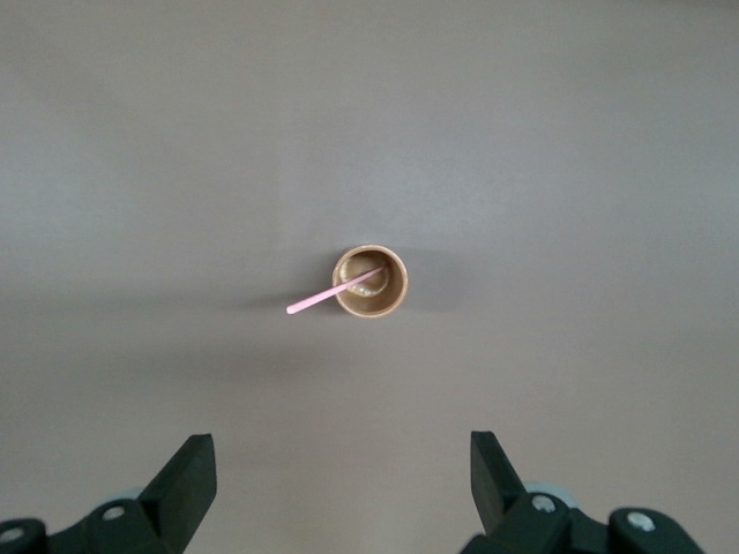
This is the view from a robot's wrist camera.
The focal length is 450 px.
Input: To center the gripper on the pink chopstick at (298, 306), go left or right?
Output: left
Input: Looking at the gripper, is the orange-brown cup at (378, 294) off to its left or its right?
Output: right
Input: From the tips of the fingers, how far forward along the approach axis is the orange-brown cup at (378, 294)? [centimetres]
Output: around 41.3 centimetres
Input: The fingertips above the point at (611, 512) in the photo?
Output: yes
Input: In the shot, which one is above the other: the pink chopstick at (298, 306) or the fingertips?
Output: the pink chopstick at (298, 306)
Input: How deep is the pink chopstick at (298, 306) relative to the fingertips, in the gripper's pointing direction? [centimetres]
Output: around 34.6 centimetres
